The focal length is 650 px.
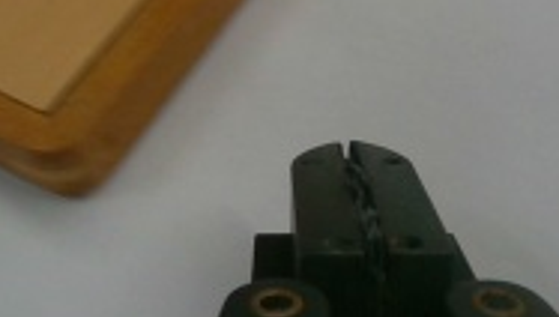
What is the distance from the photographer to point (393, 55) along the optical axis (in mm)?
161

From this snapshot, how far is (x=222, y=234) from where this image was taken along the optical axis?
0.453 ft

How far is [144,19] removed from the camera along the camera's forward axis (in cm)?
14.2

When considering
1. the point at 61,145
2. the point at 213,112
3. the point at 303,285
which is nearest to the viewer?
the point at 303,285

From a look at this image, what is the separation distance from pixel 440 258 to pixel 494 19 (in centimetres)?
11.0

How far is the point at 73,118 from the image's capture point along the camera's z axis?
13.0cm

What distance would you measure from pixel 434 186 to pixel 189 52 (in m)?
0.065

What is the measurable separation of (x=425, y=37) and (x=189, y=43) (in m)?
0.059

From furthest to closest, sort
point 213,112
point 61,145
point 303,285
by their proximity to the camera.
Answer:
point 213,112 > point 61,145 > point 303,285

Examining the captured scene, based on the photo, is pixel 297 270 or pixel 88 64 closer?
pixel 297 270

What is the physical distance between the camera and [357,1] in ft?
0.558

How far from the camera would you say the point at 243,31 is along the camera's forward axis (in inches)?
6.52

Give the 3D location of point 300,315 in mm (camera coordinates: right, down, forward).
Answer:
(2, 17, 68)

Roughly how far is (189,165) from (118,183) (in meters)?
0.016

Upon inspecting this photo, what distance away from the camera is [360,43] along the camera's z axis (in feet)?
0.535

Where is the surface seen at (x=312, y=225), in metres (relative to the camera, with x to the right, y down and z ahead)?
(0.004, 0.008, 0.081)

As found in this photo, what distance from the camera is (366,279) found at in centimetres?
7.5

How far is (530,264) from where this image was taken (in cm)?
13.3

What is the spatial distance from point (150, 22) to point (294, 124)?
0.039m

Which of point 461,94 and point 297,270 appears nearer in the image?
point 297,270

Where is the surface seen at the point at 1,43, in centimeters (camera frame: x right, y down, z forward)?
(-5.8, -2.4, 13.7)

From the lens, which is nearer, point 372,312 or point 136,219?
point 372,312

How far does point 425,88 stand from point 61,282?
0.093 metres
